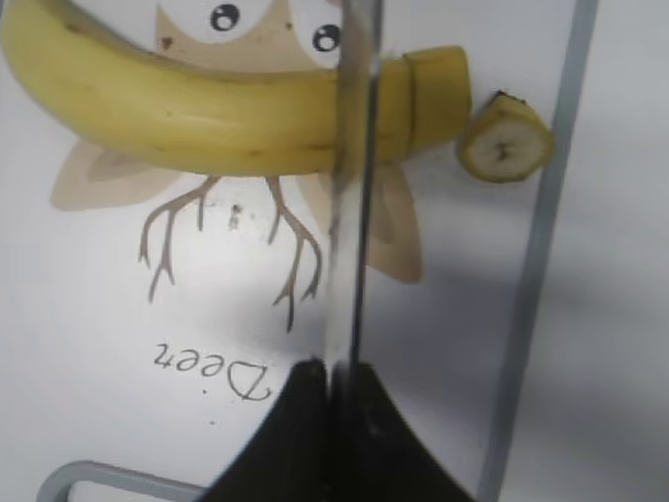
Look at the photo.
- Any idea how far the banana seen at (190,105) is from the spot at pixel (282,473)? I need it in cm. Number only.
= 14.2
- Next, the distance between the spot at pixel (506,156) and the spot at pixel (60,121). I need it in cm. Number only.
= 15.0
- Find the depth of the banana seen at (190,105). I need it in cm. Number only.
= 19.5
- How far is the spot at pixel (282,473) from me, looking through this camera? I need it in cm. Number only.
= 8.1
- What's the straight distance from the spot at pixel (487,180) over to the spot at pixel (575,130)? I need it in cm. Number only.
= 4.0
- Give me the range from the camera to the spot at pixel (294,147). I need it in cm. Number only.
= 19.9
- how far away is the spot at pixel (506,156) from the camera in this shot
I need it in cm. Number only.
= 21.5
